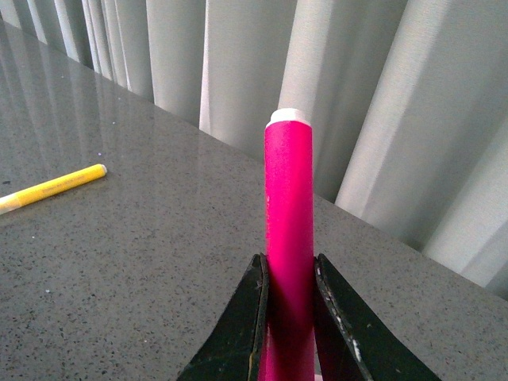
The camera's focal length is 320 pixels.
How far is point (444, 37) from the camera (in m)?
0.268
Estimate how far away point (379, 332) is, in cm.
6.6
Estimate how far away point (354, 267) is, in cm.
33.4
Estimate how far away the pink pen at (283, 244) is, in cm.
9.0
